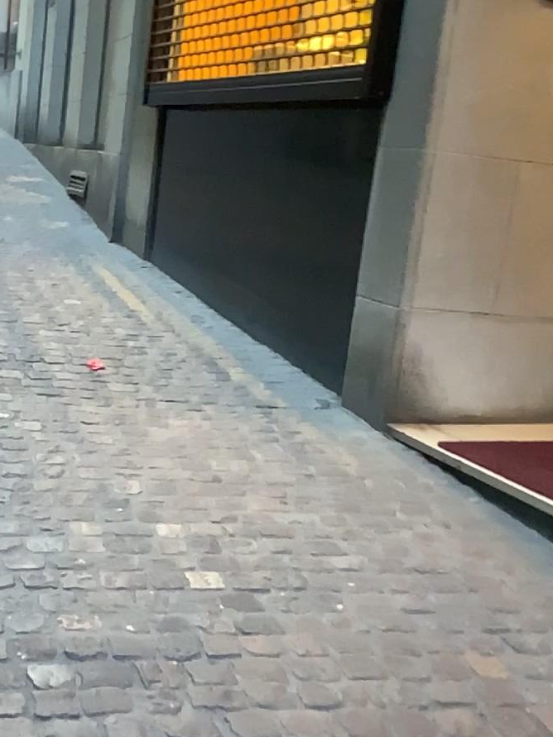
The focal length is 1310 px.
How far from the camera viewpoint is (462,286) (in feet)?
14.5

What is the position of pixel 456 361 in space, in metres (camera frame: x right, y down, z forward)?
(0.60, -0.02, 4.44)

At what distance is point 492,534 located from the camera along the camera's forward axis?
136 inches

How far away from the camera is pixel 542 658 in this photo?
2739 millimetres

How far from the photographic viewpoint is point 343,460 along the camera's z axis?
3942 mm

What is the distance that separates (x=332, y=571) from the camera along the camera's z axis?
307cm

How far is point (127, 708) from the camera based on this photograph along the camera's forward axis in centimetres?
230

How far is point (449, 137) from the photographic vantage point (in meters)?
4.31

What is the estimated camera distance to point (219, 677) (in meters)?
2.47

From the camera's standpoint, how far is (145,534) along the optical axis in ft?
10.3
